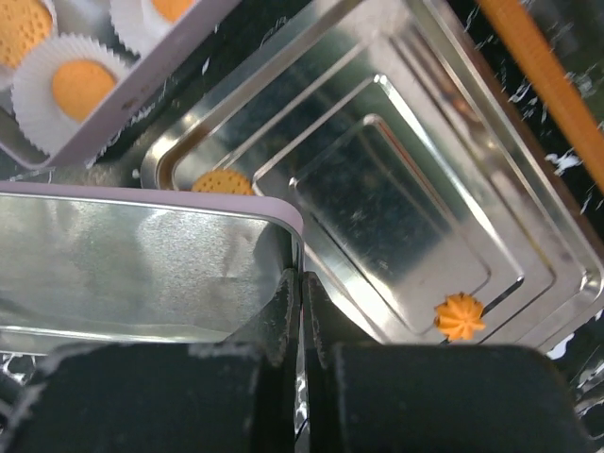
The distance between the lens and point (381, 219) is 30.2 cm.
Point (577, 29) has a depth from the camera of 28.5 cm.
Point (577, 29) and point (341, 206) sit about 22.9 cm from each other.
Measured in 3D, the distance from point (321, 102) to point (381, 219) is 10.4 cm.
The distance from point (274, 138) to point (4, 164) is 20.0 cm.
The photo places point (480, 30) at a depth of 28.1 cm.
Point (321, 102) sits 28.0 cm from the camera.
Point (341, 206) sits 29.7 cm from the camera.
